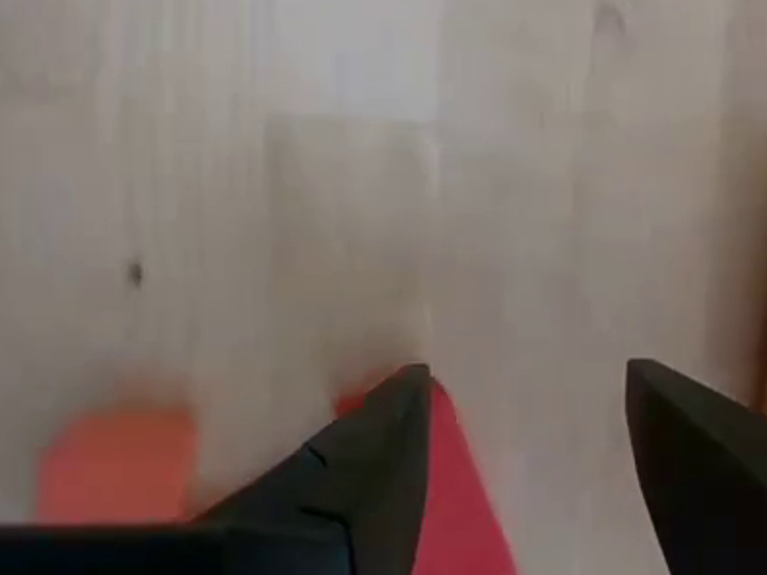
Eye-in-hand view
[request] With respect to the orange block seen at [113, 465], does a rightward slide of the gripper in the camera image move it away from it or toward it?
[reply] away from it
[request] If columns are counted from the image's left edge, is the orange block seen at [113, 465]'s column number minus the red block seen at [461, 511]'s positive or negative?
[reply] negative
